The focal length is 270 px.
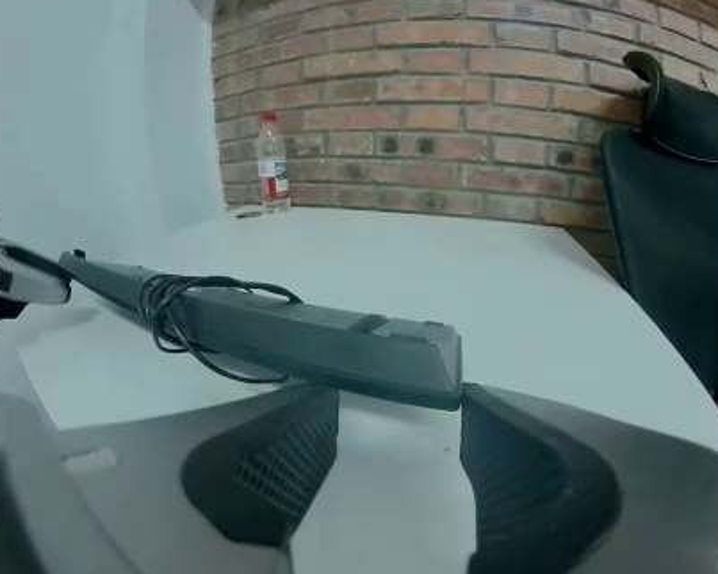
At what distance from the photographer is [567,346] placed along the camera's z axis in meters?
0.188

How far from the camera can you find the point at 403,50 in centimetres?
41.6

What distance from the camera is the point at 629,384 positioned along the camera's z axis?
0.459 feet

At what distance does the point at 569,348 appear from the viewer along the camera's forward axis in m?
0.186

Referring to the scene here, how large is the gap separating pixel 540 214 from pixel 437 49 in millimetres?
400

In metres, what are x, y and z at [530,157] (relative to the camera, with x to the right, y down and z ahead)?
(0.331, -0.251, 0.426)

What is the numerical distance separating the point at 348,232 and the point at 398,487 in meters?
0.407

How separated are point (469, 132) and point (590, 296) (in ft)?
1.258

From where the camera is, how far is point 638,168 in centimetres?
22.1

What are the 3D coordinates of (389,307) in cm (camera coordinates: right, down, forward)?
(2.9, 2.1, 26.6)

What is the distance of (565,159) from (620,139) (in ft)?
0.659

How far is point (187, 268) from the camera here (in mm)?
375

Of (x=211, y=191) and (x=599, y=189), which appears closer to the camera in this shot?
(x=599, y=189)

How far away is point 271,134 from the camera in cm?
52.5

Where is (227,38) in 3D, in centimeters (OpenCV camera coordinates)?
(-37.5, -63.1, 51.7)

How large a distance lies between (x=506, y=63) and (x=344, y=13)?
35.8cm

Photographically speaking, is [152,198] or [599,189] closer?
[599,189]

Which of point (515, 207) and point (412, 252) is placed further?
point (515, 207)

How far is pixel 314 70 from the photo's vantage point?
19.42 inches

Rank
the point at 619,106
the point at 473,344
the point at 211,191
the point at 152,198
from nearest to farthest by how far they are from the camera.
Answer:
1. the point at 473,344
2. the point at 619,106
3. the point at 152,198
4. the point at 211,191

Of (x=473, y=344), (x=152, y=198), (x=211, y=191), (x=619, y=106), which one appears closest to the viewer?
(x=473, y=344)

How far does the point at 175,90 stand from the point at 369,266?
683mm

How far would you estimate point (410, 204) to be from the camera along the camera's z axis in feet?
1.842
